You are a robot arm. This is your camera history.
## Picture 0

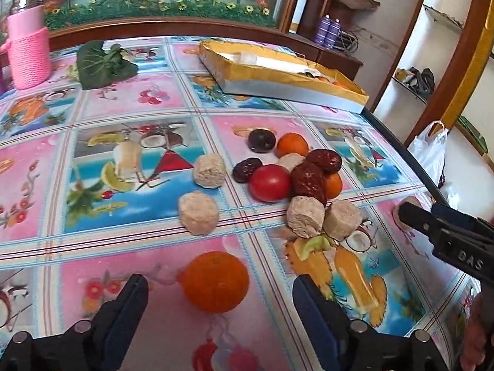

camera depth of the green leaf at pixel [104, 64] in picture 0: 271 millimeters
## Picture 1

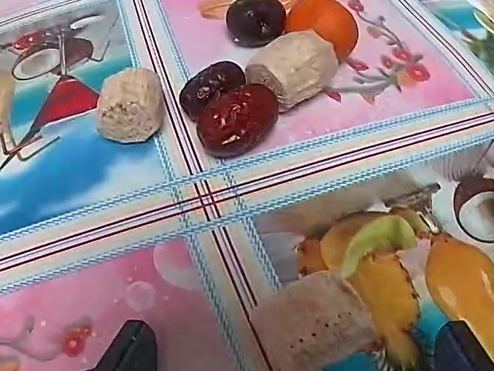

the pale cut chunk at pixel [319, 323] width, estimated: 28 millimeters
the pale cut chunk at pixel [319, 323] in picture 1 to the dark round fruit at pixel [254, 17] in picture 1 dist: 139 millimeters
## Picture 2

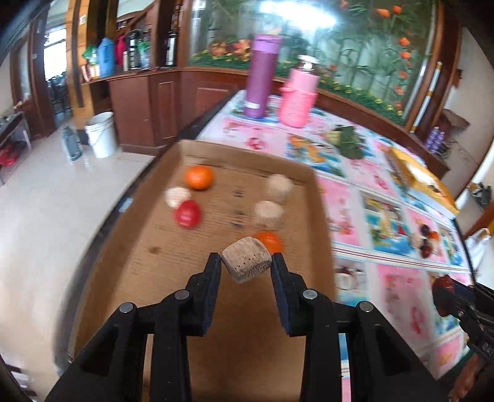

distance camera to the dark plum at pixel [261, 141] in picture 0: 220 millimeters
